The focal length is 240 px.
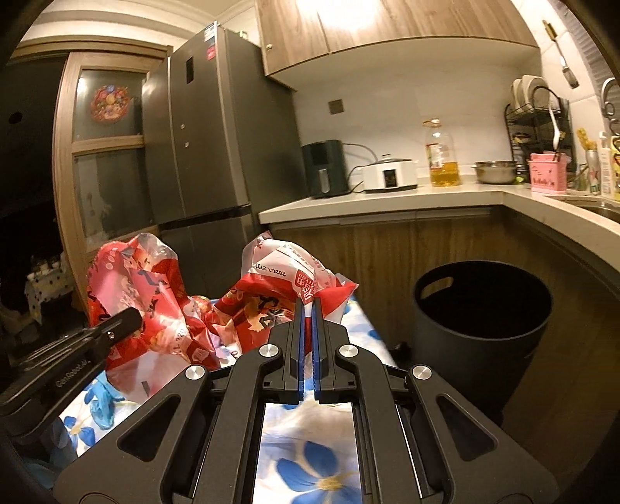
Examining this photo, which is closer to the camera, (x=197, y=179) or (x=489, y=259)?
(x=489, y=259)

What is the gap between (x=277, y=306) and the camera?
135 millimetres

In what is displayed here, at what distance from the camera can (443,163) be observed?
36.76 inches

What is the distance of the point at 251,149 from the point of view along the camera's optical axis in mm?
977

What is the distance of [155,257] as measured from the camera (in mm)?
173

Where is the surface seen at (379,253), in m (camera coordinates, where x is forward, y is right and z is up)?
(0.871, 0.277, -0.026)

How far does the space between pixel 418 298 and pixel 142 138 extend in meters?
1.61

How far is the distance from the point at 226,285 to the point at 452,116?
1.53 m

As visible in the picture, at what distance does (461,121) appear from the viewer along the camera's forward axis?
0.99m

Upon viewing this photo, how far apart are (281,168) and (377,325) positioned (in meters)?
0.91

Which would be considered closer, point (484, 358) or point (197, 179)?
point (484, 358)

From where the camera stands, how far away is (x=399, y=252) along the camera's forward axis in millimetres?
837

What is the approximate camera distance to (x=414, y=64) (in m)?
0.95

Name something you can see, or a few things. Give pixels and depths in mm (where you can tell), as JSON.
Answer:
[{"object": "red plastic bag", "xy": [144, 286], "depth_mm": 154}, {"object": "black bin", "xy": [483, 329], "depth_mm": 345}, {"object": "flowered bench", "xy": [310, 458]}, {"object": "crumpled red-and-white wrapper", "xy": [278, 295], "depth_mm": 133}]

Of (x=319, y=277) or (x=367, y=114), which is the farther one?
(x=367, y=114)

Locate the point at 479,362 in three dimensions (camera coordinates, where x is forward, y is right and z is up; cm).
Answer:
(18.0, 18.5, -12.4)

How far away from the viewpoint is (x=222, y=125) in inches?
32.39

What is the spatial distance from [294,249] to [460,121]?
1418 mm
